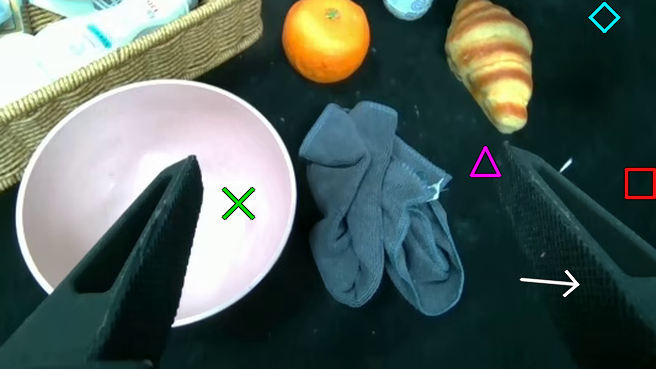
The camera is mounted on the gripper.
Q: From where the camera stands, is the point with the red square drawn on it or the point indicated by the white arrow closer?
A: point indicated by the white arrow
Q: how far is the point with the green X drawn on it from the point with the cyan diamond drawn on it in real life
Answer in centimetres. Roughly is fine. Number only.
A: 47
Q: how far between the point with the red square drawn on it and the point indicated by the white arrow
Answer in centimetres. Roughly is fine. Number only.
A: 37
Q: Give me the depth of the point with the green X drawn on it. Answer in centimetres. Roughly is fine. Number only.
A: 28
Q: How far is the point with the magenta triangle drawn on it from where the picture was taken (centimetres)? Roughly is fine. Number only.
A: 35
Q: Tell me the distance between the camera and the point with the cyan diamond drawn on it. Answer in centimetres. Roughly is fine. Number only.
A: 46
